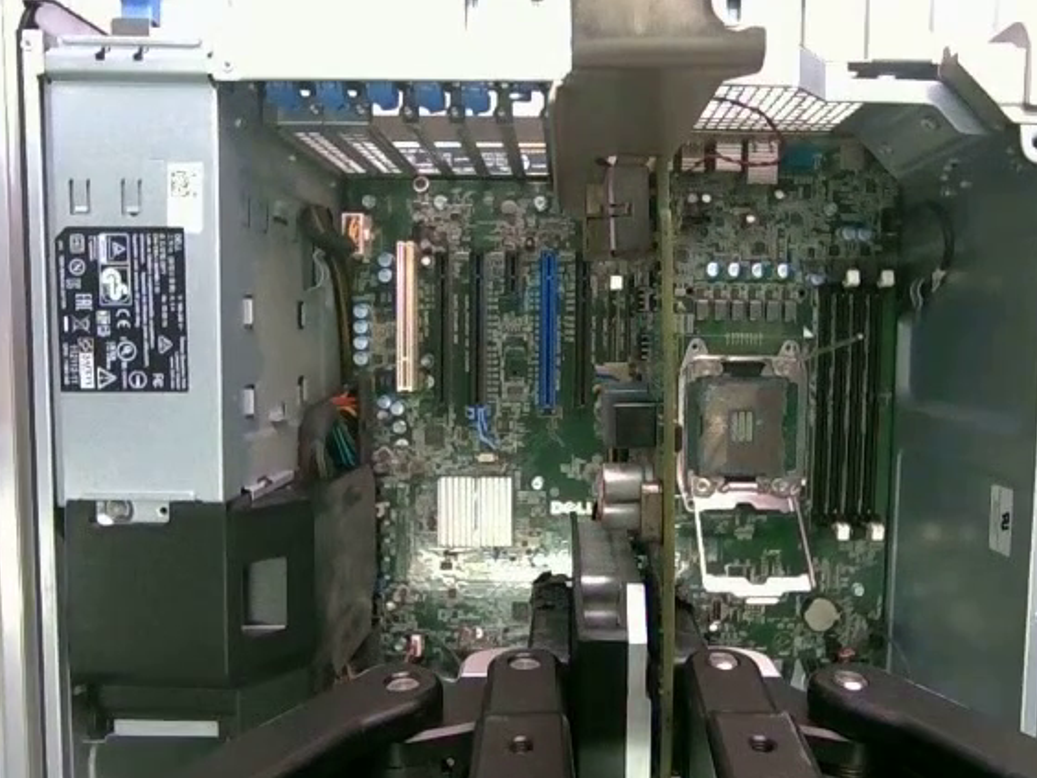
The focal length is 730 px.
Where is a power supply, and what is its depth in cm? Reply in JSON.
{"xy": [135, 337], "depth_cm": 27.9}
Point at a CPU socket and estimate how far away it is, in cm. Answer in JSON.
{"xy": [740, 468], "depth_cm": 43.0}
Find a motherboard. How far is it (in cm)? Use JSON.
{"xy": [466, 412], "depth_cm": 42.2}
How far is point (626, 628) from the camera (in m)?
0.113
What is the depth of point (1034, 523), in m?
0.286
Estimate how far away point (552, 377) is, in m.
0.421
